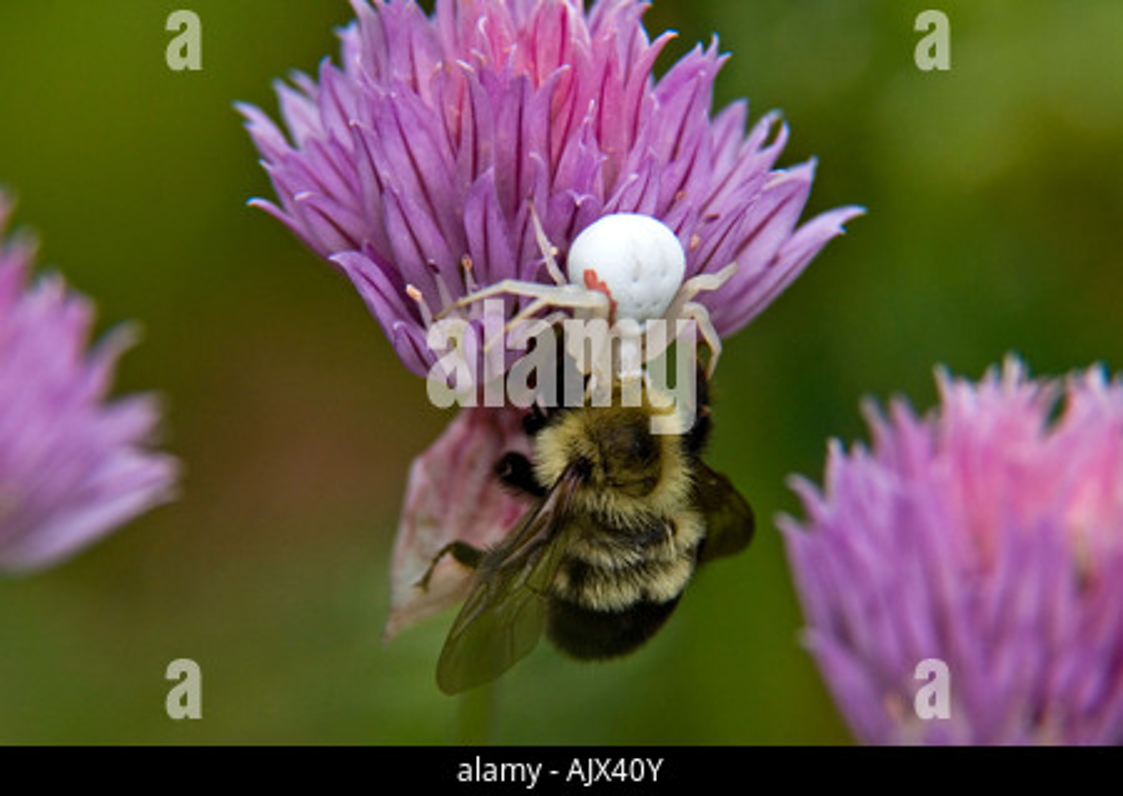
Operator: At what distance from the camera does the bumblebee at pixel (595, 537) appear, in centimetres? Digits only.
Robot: 10.9
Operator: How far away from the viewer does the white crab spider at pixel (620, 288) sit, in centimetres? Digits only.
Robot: 10.3
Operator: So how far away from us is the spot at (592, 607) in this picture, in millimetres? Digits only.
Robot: 109
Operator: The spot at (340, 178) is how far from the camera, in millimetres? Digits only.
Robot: 110
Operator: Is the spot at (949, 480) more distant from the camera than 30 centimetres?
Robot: nope
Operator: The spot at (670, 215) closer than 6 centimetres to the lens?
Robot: nope
